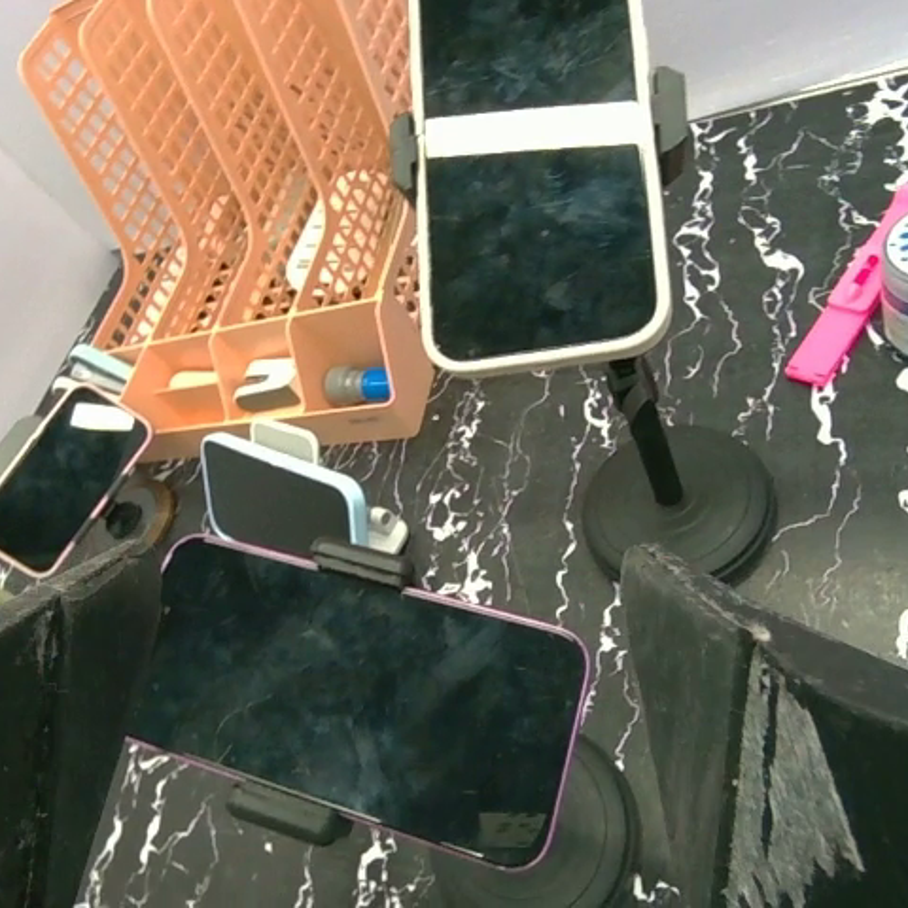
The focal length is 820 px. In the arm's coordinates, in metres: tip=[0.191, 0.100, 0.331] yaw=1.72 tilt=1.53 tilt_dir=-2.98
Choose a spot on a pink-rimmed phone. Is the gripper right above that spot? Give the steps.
Pink-rimmed phone: at (356, 700)
Where the gripper would land: (731, 873)
Error right in the picture ≈ -0.065 m
Error up in the picture ≈ 0.018 m
Picture right, in the arm's axes = (cos(yaw), sin(yaw)) = (cos(1.72), sin(1.72)) = (-0.149, 0.989)
Picture up, in the arm's axes = (-sin(yaw), cos(yaw)) = (-0.989, -0.149)
Move = error right × picture right + error up × picture up = -0.065 × (-0.149, 0.989) + 0.018 × (-0.989, -0.149) = (-0.008, -0.067) m
Goal = tip + move = (0.191, 0.100) + (-0.008, -0.067) = (0.183, 0.033) m
Distance to move = √((-0.008)² + (-0.067)²) = 0.067 m
Lined up (within 0.02 m)? 0.067 ≥ 0.02, so no
